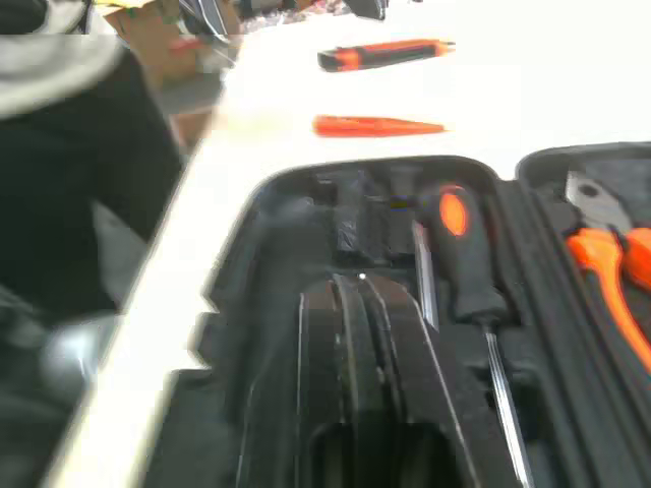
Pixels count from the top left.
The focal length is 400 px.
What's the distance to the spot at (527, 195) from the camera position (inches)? 7.8 in
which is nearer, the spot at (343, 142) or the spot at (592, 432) the spot at (592, 432)
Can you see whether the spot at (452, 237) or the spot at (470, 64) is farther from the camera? the spot at (470, 64)
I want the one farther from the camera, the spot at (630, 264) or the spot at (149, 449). the spot at (630, 264)
